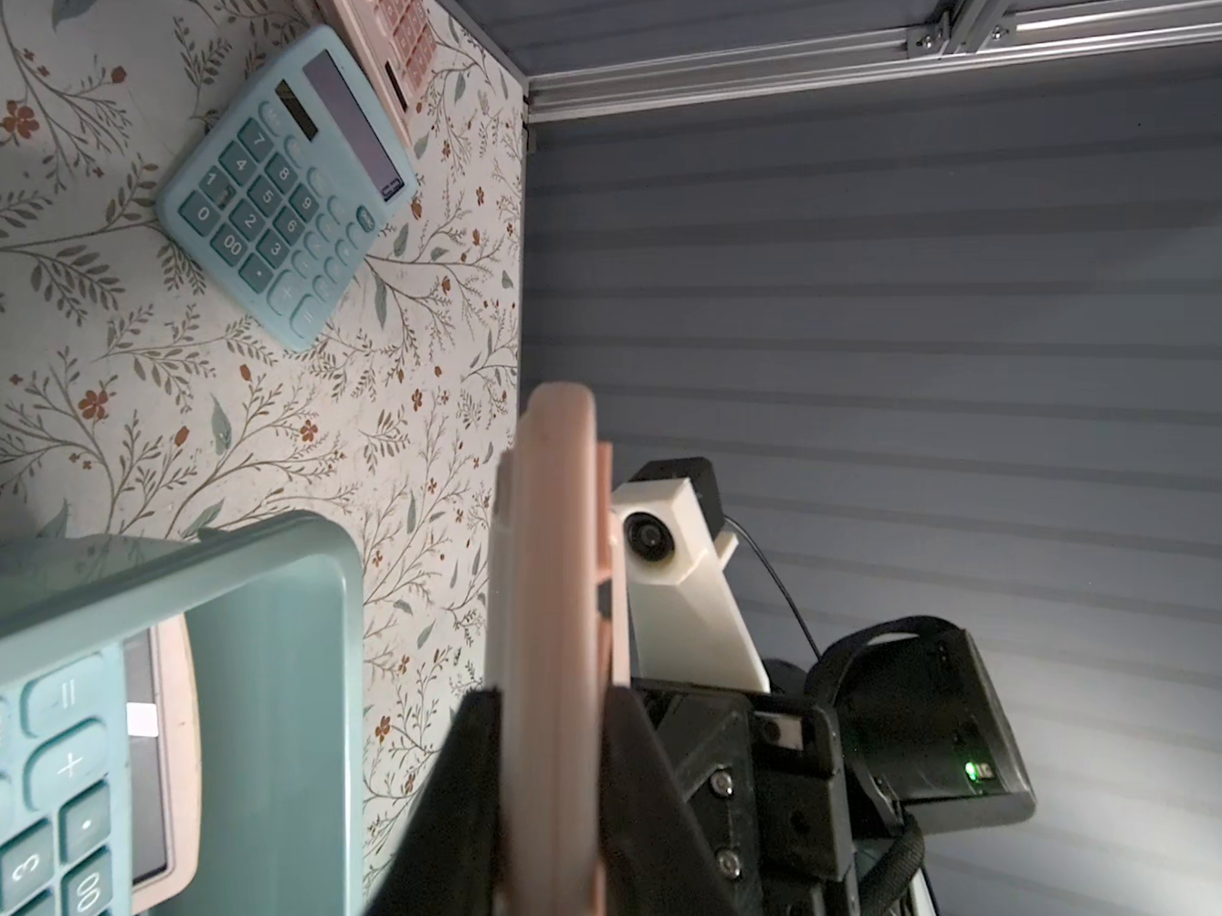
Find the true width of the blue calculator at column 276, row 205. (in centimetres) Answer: 15.1cm or so.
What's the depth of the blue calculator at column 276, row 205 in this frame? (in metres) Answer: The blue calculator at column 276, row 205 sits about 0.347m away.
